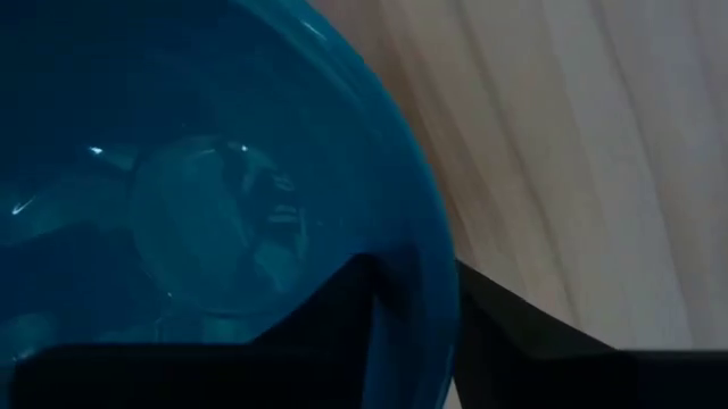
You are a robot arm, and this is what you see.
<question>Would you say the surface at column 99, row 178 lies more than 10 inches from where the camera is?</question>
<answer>nope</answer>
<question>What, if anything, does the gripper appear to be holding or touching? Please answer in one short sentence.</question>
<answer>The gripper appears to have its black jaws on either side of the rim of a blue bowl.</answer>
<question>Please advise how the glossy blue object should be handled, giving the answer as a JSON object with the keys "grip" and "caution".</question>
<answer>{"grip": "Hold it firmly but gently by its edge.", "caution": "Keep it level and move it slowly, as its smooth surface may slip."}</answer>
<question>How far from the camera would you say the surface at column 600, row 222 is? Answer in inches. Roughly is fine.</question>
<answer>approximately 5 inches</answer>
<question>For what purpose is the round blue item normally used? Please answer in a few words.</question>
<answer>Holding or serving food</answer>
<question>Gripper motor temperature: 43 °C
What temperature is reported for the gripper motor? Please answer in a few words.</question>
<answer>43 °C</answer>
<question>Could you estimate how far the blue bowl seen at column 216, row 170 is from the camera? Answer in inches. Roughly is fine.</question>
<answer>approximately 5 inches</answer>
